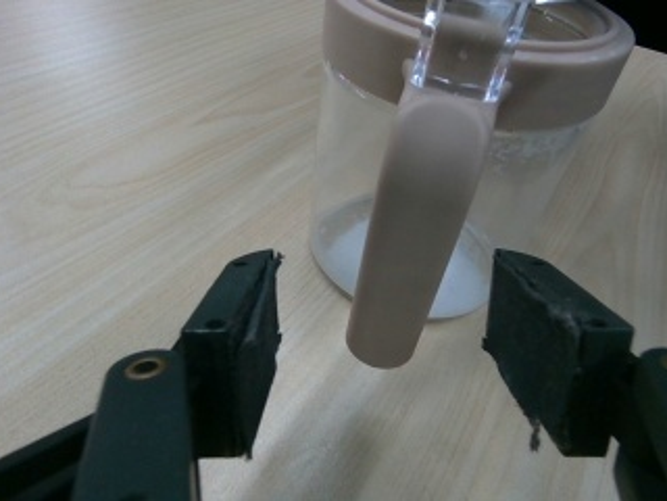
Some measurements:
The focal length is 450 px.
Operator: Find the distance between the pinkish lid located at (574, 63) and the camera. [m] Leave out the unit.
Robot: 0.089
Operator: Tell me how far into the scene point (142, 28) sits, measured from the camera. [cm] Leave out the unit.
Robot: 31.3
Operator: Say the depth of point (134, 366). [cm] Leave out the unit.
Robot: 6.8
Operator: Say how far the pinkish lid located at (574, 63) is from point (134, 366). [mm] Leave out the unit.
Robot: 98
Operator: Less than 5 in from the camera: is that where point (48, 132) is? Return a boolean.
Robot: False
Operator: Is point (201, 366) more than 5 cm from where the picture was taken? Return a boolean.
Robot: True
